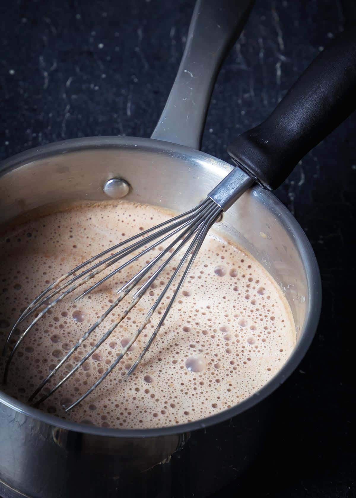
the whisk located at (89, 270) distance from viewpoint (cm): 44.1
